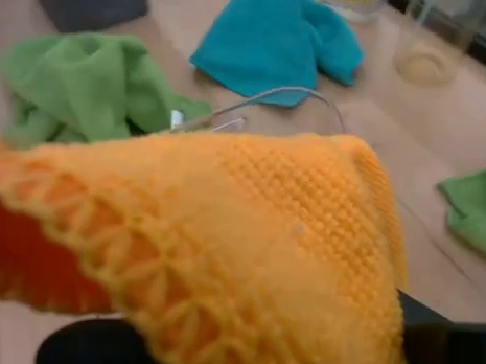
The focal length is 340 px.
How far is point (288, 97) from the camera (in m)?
0.362
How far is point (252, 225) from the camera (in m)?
0.063
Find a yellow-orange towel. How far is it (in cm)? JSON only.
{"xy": [221, 234], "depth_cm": 5.9}
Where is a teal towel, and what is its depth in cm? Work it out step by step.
Location: (276, 39)
Edges: (199, 48), (360, 48)
Size in the image = 360 − 199 = 161 px
Actual size ≈ 17.8 cm
Depth = focal length × actual size / size in the image = 340 × 17.8 / 161 = 37.6 cm
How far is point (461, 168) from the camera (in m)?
0.322
